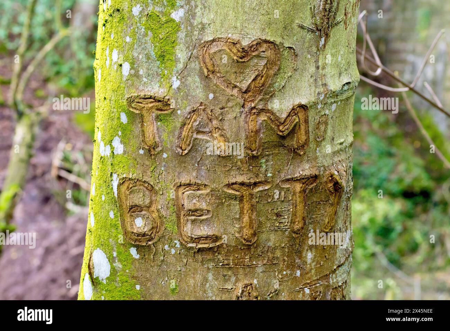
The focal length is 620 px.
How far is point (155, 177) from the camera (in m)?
0.726
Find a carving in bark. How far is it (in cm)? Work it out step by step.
Location: (138, 211)
Edge pixels: (131, 179), (146, 244)
Apparent size = √((146 − 131)² + (244 − 179)²) = 67 px
Real size ≈ 8.0 cm
Distance from the camera = focal length × real size ÷ apparent size = 620 × 8.0 ÷ 67 = 74.0 cm
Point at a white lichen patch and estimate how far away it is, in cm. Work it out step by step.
Location: (100, 265)
Edge pixels: (97, 248), (104, 282)
Apparent size = √((104 − 97)² + (282 − 248)²) = 35 px
Real size ≈ 4.3 cm
Distance from the camera = focal length × real size ÷ apparent size = 620 × 4.3 ÷ 35 = 76.2 cm
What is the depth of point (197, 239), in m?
0.719
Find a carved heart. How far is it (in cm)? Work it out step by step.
Location: (242, 55)
Edge pixels: (199, 53), (272, 76)
Apparent size = √((272 − 199)² + (76 − 53)²) = 77 px
Real size ≈ 8.8 cm
Distance from the camera = focal length × real size ÷ apparent size = 620 × 8.8 ÷ 77 = 70.9 cm
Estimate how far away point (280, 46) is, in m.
0.713
